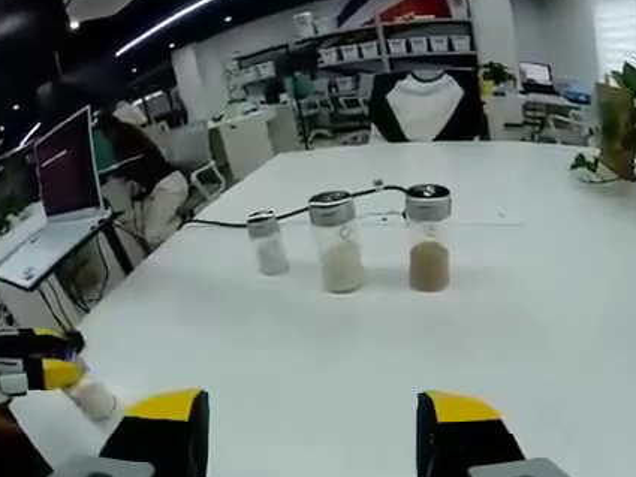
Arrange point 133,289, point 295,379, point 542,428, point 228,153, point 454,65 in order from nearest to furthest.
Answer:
point 542,428 → point 295,379 → point 133,289 → point 228,153 → point 454,65

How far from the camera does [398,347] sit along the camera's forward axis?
315mm

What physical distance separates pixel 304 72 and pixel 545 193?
353.3 cm

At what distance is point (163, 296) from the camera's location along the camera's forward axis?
485mm

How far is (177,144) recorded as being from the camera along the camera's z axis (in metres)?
2.278

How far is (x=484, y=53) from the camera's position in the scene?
3634mm

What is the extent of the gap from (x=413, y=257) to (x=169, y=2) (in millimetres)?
4767

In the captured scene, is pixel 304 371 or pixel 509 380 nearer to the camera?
pixel 509 380

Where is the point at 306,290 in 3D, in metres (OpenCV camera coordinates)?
(-0.017, 0.073, 0.435)

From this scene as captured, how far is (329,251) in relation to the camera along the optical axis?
39.2 cm

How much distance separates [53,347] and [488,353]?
18.58 inches

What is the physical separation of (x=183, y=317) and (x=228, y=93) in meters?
6.018

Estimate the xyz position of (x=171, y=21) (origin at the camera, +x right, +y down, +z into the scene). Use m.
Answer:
(-2.140, -3.258, 3.477)

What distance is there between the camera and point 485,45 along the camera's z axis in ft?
11.702

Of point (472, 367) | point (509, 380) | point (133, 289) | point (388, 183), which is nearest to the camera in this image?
point (509, 380)

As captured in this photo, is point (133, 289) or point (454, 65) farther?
point (454, 65)

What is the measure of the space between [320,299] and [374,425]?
0.196 m

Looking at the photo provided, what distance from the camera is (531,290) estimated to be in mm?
336

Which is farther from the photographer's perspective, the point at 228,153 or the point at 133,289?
the point at 228,153

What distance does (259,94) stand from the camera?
533.6 cm

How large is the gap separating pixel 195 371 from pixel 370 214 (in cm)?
42.1

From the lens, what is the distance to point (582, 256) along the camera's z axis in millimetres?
362

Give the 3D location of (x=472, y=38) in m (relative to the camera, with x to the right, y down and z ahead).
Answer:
(2.315, -3.041, 3.611)
